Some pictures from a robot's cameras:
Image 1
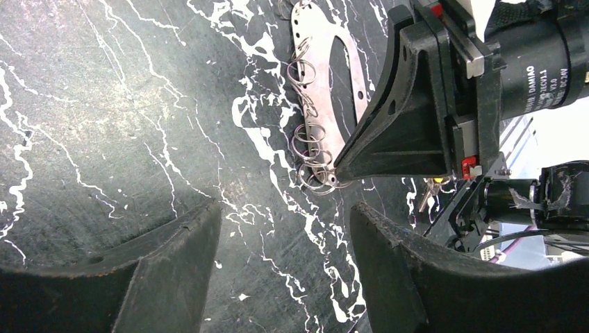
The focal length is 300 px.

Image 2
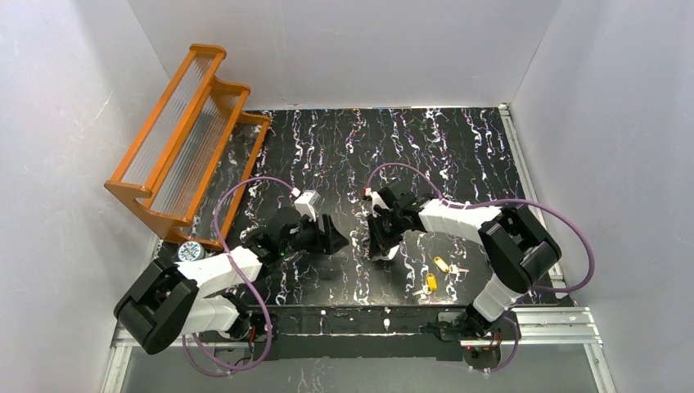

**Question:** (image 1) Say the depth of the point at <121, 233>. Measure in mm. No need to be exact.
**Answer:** 157

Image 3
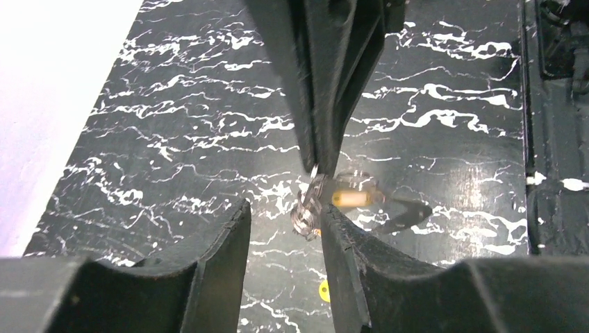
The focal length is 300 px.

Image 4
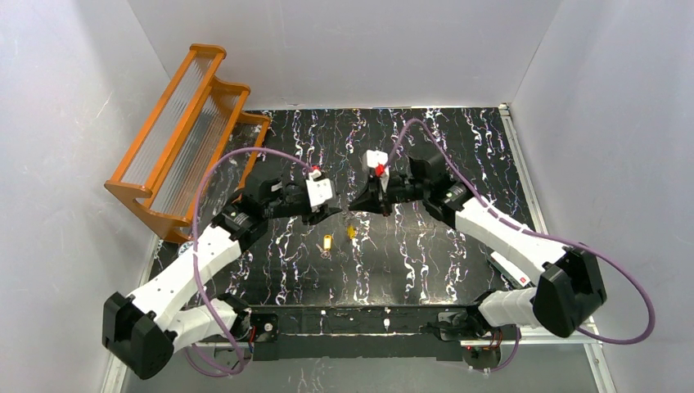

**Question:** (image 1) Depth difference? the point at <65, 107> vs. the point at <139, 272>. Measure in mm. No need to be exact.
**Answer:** 76

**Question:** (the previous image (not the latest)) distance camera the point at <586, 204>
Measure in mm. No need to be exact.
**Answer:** 299

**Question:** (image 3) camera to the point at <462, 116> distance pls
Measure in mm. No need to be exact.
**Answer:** 366

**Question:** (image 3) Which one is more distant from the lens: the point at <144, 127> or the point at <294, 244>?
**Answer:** point at <144, 127>

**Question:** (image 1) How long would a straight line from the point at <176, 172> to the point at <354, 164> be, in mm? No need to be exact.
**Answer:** 121

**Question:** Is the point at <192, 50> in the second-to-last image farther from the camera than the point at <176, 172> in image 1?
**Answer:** Yes

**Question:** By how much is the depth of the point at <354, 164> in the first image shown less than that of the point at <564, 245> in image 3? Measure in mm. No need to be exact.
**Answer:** 76

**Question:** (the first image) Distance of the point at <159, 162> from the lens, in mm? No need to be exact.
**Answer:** 170

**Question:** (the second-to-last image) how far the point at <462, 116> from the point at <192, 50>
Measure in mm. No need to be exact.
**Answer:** 463

